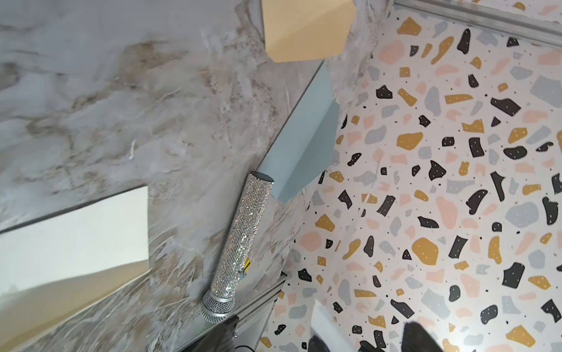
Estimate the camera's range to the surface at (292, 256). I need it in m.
0.781 m
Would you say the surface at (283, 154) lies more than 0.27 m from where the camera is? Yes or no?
Yes
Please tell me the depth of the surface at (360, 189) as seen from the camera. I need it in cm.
69.3 cm
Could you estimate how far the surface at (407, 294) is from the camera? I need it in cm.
64.9 cm
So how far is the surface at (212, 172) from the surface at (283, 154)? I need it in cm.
15.1 cm
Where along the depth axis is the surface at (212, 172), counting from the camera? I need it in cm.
36.2 cm
